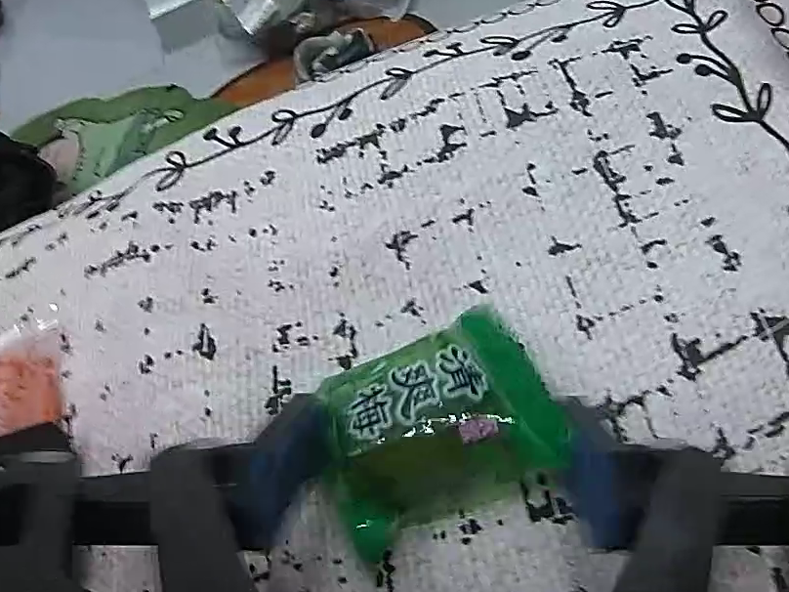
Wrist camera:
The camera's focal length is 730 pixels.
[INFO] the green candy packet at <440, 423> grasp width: 4.4 cm
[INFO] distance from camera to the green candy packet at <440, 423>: 12.7 cm
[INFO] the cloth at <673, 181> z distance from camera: 18.3 cm
